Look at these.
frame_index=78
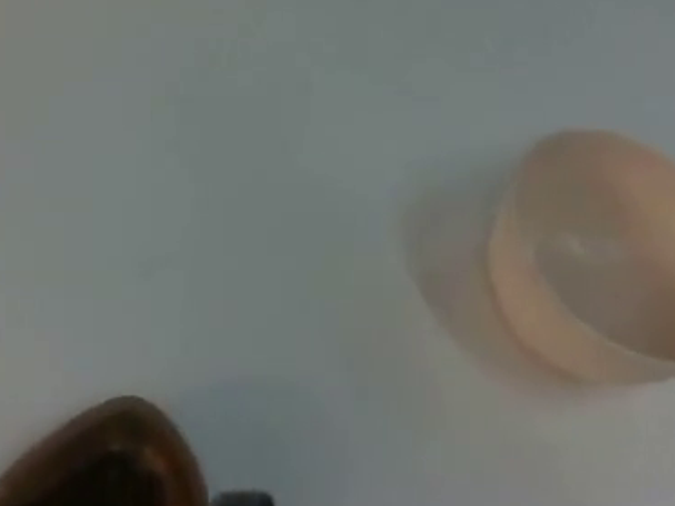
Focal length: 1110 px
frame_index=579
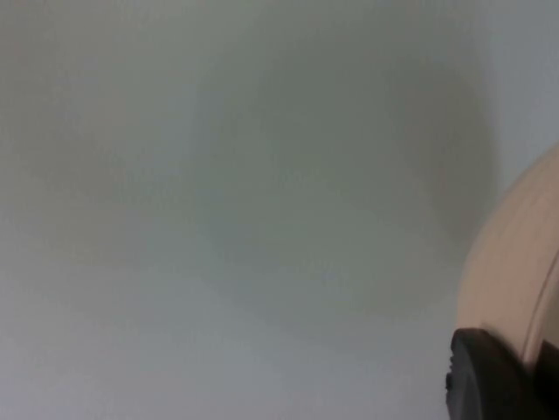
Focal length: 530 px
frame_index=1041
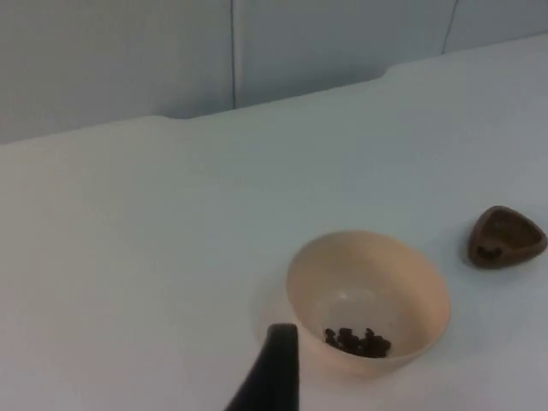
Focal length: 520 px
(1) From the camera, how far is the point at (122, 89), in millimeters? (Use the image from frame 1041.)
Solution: About 715 millimetres
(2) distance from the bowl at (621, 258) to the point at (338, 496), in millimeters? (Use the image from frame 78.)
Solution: About 240 millimetres
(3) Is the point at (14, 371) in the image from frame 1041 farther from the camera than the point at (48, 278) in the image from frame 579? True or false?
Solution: True
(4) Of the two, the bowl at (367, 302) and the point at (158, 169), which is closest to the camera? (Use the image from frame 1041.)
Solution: The bowl at (367, 302)
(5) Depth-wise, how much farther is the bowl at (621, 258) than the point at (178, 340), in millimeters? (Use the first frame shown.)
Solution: About 124 millimetres
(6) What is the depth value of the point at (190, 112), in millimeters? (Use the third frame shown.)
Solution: About 790 millimetres
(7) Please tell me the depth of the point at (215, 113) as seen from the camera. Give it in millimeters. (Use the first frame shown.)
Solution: About 615 millimetres
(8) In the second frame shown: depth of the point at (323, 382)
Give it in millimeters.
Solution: About 259 millimetres
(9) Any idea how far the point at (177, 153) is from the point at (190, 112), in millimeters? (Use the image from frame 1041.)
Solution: About 109 millimetres
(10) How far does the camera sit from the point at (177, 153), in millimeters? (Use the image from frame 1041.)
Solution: About 707 millimetres
